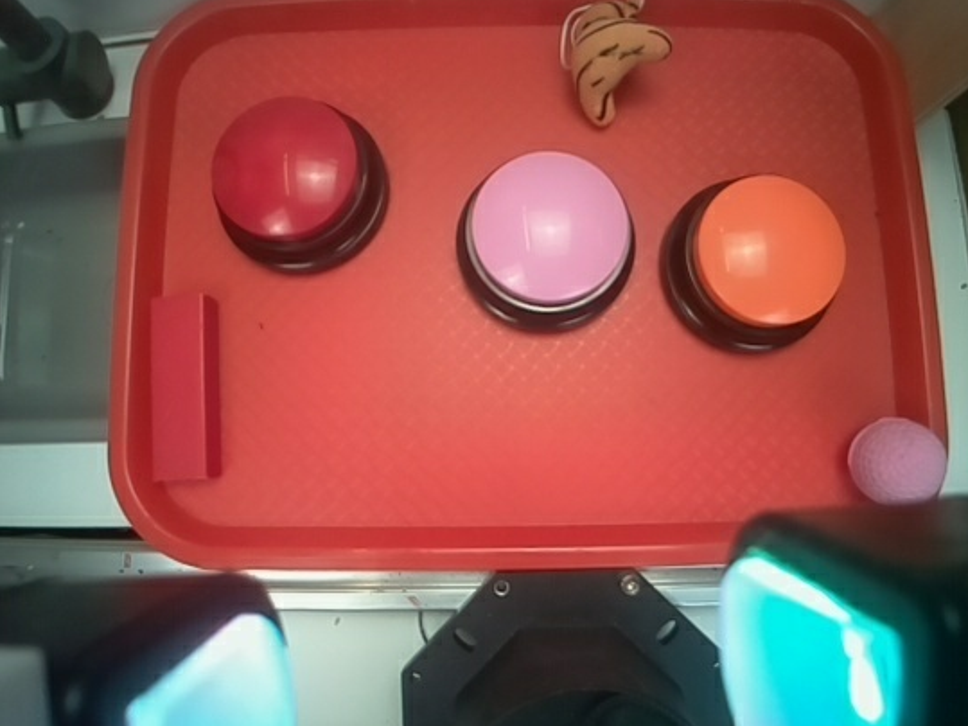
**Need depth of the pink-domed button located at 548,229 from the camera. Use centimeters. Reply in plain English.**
Along the camera's viewing axis, the pink-domed button located at 548,229 is 26.4 cm out.

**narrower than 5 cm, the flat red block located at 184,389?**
Yes.

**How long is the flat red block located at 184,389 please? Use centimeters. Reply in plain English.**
The longest visible dimension of the flat red block located at 184,389 is 8.9 cm.

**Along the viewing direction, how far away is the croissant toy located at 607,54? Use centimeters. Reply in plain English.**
The croissant toy located at 607,54 lies at roughly 27.0 cm from the camera.

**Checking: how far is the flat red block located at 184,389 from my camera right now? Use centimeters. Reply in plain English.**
The distance from the camera to the flat red block located at 184,389 is 27.6 cm.

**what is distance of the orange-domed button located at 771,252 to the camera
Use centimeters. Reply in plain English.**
From where the picture was taken, the orange-domed button located at 771,252 is about 26.3 cm away.

